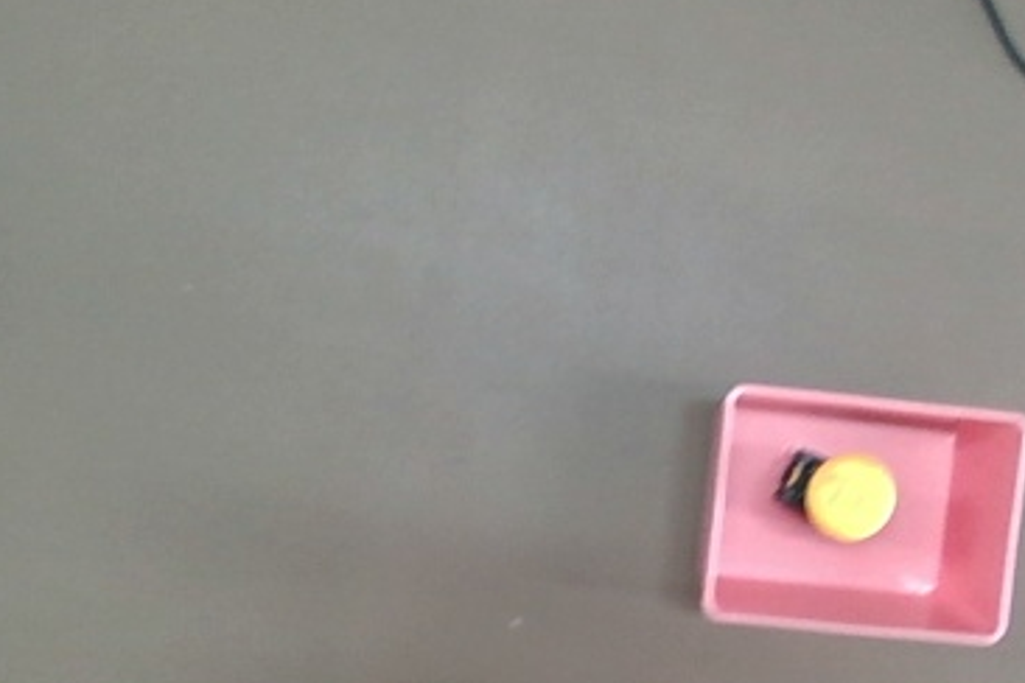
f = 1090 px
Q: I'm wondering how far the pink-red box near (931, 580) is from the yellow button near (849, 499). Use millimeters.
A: approximately 119 mm
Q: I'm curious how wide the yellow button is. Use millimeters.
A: approximately 41 mm
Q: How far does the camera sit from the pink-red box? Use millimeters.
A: approximately 578 mm
